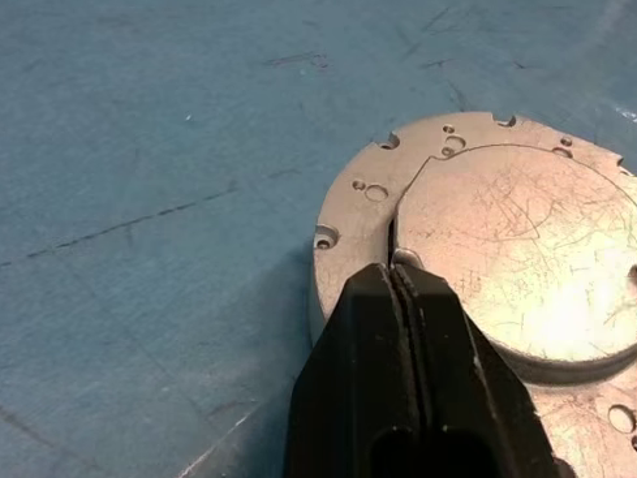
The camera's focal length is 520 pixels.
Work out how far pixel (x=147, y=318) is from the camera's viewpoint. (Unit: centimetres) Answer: The depth is 12.9 centimetres.
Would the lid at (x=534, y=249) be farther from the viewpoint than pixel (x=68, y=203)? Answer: No.
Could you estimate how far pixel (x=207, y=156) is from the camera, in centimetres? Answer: Approximately 16.6 centimetres.
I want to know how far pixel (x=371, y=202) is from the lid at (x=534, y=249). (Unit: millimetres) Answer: I'd say 38 millimetres.
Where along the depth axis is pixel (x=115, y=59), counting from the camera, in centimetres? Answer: Looks like 18.6 centimetres.
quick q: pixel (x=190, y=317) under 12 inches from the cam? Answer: Yes.
